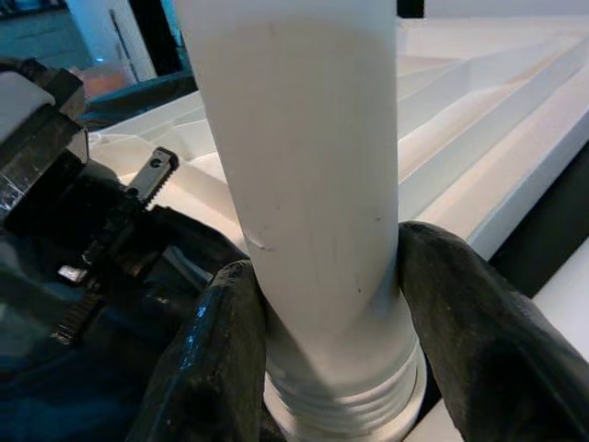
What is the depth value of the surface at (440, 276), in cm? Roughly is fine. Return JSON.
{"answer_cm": 7}

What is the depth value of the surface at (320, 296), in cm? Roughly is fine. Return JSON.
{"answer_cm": 8}

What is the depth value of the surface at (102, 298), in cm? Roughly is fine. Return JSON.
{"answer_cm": 15}

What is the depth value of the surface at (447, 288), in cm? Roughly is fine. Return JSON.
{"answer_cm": 7}

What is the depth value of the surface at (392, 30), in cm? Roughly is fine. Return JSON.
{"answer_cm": 6}

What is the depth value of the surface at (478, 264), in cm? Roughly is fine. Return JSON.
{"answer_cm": 7}

